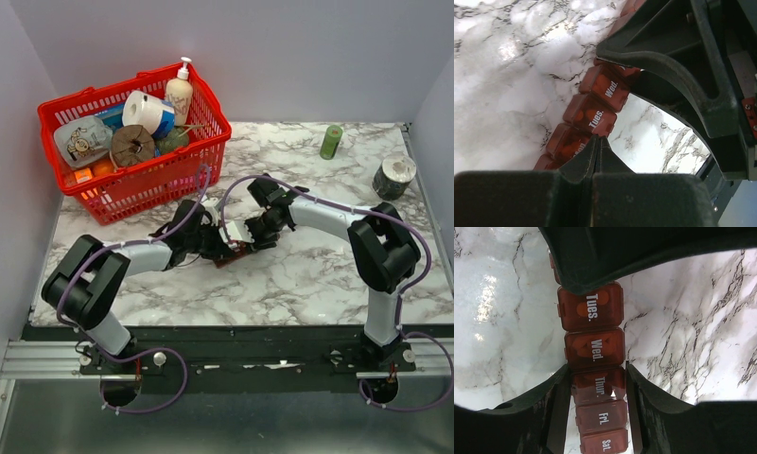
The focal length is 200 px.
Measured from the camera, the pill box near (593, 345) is 12.8 centimetres away.
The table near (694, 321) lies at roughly 16.2 centimetres from the camera.
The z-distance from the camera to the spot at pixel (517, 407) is 7.1 centimetres.
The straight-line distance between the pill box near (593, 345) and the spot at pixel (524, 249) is 7.5 centimetres.
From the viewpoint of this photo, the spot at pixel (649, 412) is 7.0 centimetres away.
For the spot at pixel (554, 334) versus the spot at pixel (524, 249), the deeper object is the spot at pixel (554, 334).
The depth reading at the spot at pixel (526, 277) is 12.8 centimetres.
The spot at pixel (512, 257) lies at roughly 12.3 centimetres from the camera.
